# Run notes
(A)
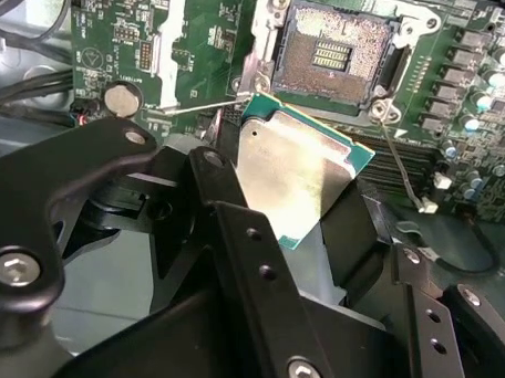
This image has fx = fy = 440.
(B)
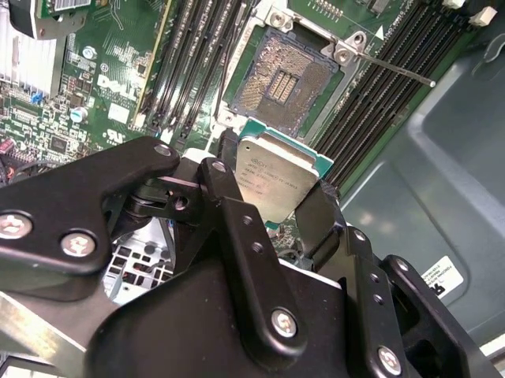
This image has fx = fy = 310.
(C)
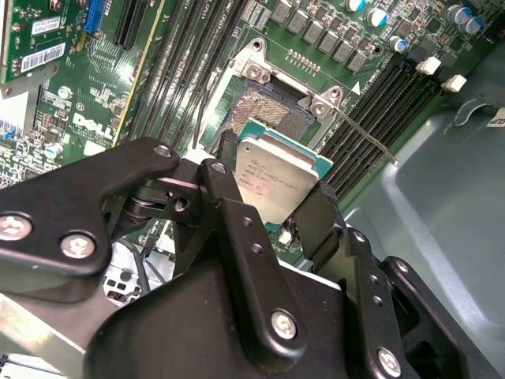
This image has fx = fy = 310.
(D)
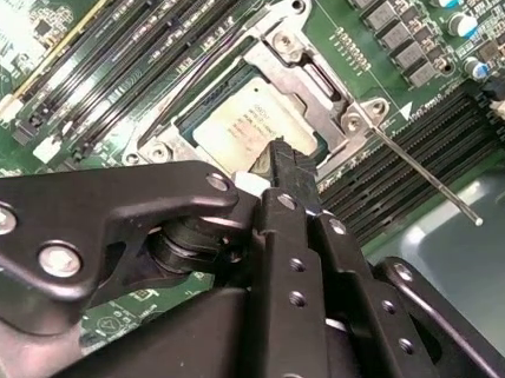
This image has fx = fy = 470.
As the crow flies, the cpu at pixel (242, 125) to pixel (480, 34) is 104 mm.
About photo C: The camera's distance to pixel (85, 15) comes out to 159 mm.
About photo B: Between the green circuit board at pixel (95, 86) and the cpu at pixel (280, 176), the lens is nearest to the cpu.
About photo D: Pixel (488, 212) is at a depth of 215 mm.
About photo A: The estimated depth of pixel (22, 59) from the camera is 269 mm.
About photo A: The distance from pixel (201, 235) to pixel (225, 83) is 175 mm.
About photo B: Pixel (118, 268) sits 284 mm from the camera.
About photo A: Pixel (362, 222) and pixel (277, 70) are 137 mm apart.
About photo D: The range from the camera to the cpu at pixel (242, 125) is 194 mm.
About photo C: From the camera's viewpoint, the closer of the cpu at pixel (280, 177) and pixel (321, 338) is pixel (321, 338).
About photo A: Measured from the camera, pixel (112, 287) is 204 mm away.
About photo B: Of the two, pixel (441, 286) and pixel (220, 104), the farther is pixel (220, 104).
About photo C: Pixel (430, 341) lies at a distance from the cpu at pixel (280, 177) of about 90 mm.
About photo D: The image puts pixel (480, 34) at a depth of 191 mm.
